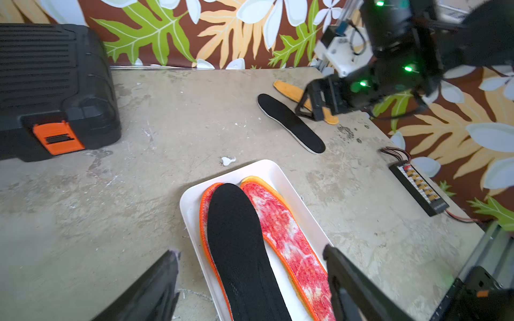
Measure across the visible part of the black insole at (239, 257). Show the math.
True size ≈ 6.9 cm
Opposite edges: (215, 265), (265, 249)
Size in pixels = √((265 - 215)² + (265 - 249)²) = 52 px
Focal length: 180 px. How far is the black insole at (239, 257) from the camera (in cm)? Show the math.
Distance = focal length · true size / size in pixels = 180 · 6.9 / 52 = 23.9 cm
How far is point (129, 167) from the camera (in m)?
0.313
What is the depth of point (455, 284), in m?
0.342
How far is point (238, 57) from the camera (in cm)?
60.1
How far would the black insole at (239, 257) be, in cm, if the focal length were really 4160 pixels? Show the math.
Distance = focal length · true size / size in pixels = 4160 · 6.9 / 52 = 552.0 cm
